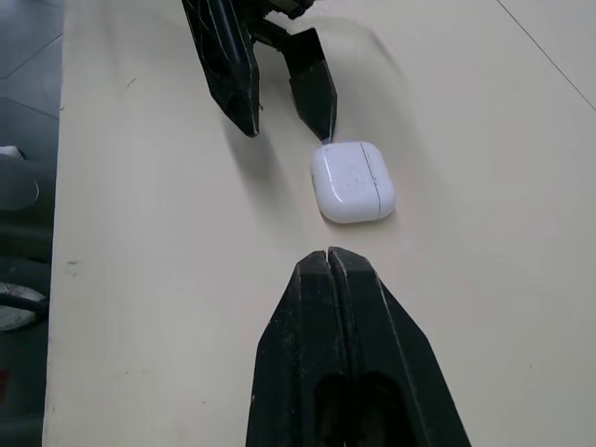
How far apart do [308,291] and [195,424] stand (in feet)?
0.403

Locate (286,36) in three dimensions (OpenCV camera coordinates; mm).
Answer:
(-9, -132, 249)

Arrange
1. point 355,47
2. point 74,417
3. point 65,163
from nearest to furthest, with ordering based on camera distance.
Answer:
1. point 74,417
2. point 65,163
3. point 355,47

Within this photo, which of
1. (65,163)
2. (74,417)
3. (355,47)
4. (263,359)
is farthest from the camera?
(355,47)

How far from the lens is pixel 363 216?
0.210 meters

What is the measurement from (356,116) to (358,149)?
0.039 metres

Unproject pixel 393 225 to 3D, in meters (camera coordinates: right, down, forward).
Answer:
(0.056, 0.000, 0.216)

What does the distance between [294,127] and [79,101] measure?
0.145 meters

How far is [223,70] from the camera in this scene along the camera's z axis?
0.167 meters

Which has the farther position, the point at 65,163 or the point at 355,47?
the point at 355,47

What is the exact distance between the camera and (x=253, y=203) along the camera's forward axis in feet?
0.702

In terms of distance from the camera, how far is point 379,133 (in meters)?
0.248

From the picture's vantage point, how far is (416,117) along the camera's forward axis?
0.853ft

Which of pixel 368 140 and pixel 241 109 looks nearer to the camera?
pixel 241 109

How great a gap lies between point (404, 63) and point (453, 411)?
28.7cm

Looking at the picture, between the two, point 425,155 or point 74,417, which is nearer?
point 74,417

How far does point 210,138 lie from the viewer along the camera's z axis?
23.2cm

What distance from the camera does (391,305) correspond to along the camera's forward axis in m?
0.071

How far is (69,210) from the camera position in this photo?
202mm

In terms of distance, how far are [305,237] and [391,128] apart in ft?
0.349

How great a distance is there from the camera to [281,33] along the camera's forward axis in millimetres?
248

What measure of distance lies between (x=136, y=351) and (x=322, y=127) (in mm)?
171

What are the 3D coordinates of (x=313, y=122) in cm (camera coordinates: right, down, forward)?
(1.0, -7.0, 24.2)
